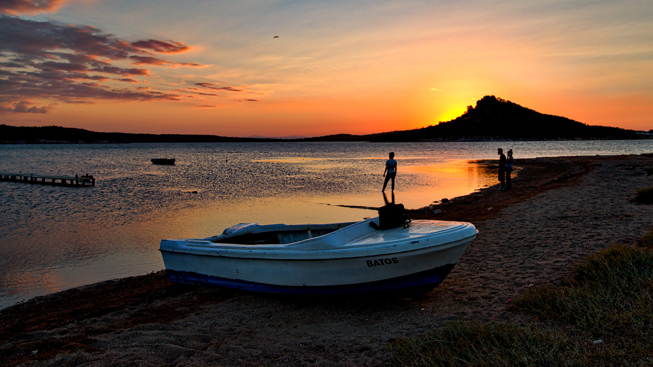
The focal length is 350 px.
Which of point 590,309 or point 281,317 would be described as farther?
point 281,317

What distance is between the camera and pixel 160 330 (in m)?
4.87

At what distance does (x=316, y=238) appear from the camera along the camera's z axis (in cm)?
507

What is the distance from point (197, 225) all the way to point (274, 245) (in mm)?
8015

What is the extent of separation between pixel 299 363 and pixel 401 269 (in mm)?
1799

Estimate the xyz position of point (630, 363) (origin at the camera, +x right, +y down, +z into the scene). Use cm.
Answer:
(244, 145, 284)

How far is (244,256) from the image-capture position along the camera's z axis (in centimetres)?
555

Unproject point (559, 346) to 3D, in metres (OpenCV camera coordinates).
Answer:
(2.11, 1.48, 3.21)

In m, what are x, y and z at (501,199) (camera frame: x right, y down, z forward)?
(7.19, 0.65, 14.51)

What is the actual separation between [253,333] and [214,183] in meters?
23.4

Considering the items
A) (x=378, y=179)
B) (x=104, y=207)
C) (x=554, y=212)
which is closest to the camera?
(x=554, y=212)

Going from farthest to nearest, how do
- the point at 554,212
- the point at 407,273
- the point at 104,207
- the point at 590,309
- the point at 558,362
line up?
the point at 104,207 → the point at 554,212 → the point at 407,273 → the point at 590,309 → the point at 558,362

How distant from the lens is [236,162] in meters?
57.9

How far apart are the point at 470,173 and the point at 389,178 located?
15.8 m

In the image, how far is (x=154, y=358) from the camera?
4.07m

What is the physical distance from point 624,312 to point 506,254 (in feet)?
10.9

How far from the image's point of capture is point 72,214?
1489 centimetres

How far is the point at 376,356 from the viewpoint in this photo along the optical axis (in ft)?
12.4

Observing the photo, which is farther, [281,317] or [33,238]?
[33,238]

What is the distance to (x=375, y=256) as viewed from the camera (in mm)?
4668

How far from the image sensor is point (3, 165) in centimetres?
5194

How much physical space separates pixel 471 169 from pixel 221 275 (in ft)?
108
